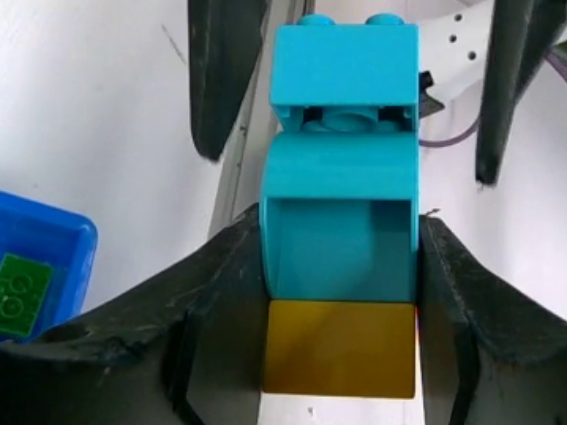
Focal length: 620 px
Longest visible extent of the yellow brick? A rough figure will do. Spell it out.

Three centimetres.

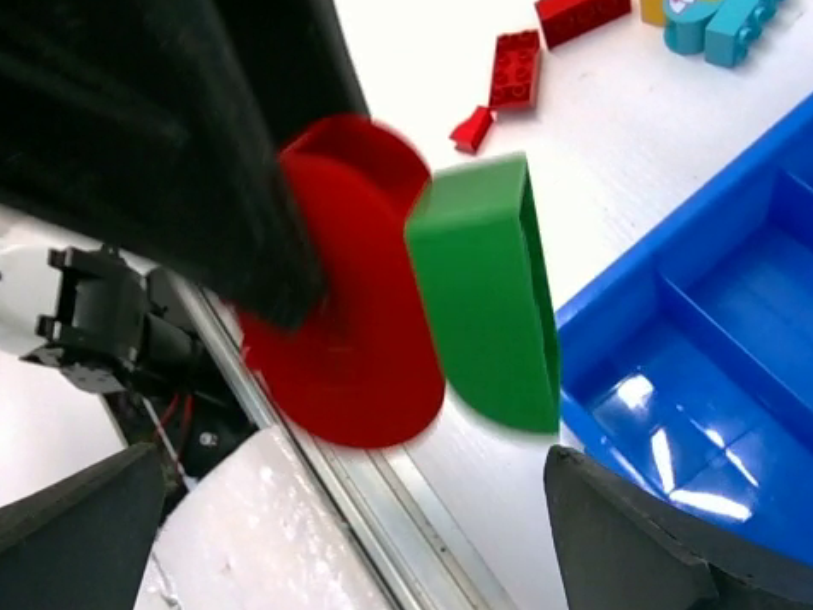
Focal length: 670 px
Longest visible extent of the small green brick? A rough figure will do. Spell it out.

Five centimetres.

